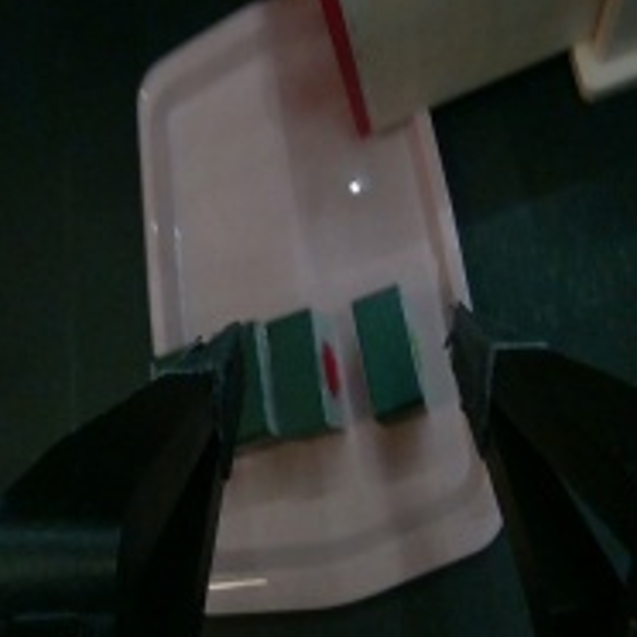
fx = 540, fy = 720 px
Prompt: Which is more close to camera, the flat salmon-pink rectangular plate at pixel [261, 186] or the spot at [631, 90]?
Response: The spot at [631, 90] is nearer.

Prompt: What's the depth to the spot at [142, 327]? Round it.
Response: Around 29 centimetres.

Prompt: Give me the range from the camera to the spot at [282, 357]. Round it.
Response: The depth is 23 centimetres.

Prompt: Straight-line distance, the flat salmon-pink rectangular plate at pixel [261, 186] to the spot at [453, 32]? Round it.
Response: Straight line: 11 centimetres.

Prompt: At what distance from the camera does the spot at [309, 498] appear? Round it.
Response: The camera is 24 centimetres from the spot at [309, 498].

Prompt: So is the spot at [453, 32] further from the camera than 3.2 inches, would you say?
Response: Yes

